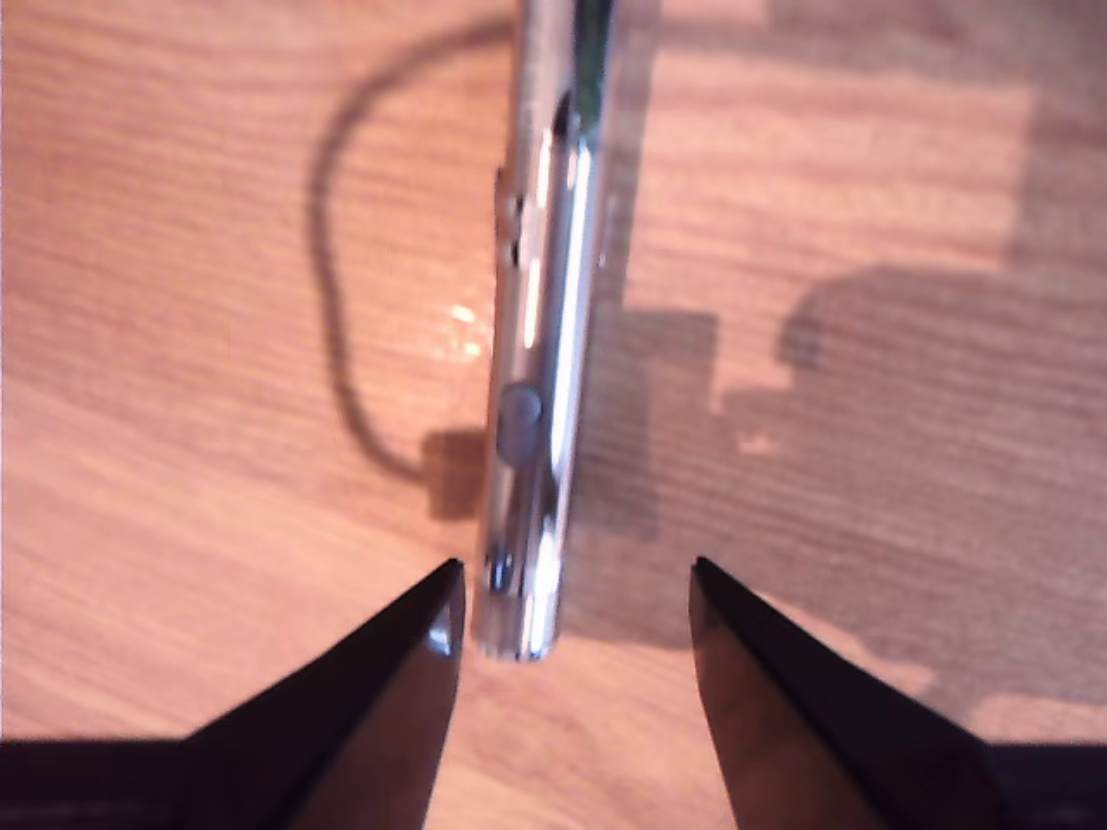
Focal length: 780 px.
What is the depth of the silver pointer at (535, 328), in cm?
12.7
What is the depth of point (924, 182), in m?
0.121
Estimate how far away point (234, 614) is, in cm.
16.7
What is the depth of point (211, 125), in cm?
13.8
